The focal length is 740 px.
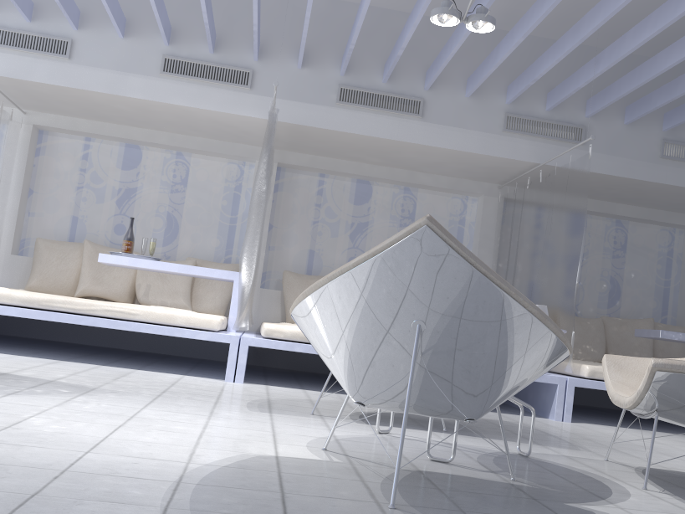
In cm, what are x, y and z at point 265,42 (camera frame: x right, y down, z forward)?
(-62, -172, 599)

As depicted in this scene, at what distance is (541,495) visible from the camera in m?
2.27

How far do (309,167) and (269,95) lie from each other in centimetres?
113

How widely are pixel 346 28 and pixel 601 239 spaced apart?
11.1 ft

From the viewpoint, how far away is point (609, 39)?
20.1ft

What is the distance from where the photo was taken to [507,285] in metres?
1.99

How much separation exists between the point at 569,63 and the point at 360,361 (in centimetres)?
491

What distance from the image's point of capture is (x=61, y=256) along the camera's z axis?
652 centimetres

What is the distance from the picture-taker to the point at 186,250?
6.97 metres

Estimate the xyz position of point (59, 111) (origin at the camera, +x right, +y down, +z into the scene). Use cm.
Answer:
(-249, -128, 661)

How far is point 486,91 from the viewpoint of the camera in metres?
6.17

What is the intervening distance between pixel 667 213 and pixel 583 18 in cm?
328

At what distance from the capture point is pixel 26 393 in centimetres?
306

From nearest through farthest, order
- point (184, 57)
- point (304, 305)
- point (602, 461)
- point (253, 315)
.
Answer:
point (304, 305)
point (602, 461)
point (184, 57)
point (253, 315)

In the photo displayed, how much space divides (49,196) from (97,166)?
20.0 inches

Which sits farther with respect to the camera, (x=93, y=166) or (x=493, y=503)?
(x=93, y=166)

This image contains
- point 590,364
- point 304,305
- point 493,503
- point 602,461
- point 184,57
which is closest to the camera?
point 493,503

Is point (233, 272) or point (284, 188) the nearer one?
point (233, 272)

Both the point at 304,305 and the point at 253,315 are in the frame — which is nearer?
the point at 304,305

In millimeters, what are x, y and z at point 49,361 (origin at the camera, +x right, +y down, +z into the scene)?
(-1807, 644, 4604)

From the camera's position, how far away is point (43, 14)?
228 inches

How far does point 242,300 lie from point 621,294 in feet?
14.1

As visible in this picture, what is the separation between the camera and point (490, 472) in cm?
257
